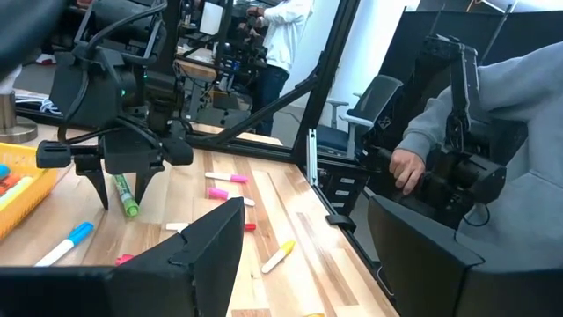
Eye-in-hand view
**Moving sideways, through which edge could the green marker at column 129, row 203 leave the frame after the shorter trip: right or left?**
Left

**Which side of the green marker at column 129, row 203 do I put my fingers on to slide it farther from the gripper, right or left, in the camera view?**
Right

